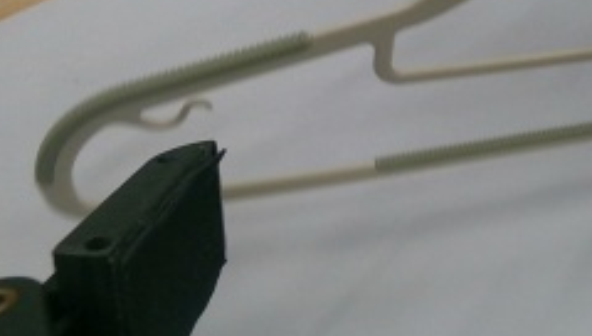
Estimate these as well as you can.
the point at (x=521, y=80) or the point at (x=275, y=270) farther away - the point at (x=521, y=80)
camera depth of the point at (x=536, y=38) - 33.3 cm
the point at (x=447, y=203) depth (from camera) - 26.1 cm
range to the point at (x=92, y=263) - 6.7 cm
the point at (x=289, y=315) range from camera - 23.4 cm
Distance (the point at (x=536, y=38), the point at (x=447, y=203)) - 15.1 cm
